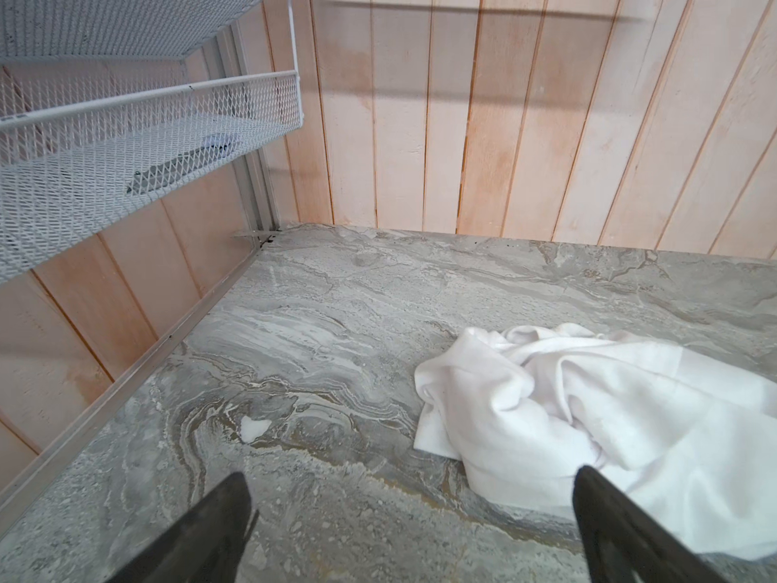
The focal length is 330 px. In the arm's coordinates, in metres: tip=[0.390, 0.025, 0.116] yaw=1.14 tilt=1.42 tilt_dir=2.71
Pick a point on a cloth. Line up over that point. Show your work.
Cloth: at (610, 419)
Spot straight below the gripper: below the image
Offset right in the image ≈ 0.093 m
Offset up in the image ≈ 0.044 m
Image right, in the arm's axes = (cos(yaw), sin(yaw)) = (cos(1.14), sin(1.14)) = (0.418, 0.909)
Image up, in the arm's axes = (-sin(yaw), cos(yaw)) = (-0.909, 0.418)
Move = offset right × image right + offset up × image up = 0.093 × (0.418, 0.909) + 0.044 × (-0.909, 0.418) = (-0.001, 0.103) m
New position = tip + move = (0.390, 0.025) + (-0.001, 0.103) = (0.389, 0.128) m
Distance to move = √((-0.001)² + 0.103²) = 0.103 m
Lined up already (within 0.02 m)? 0.103 ≥ 0.02, so no
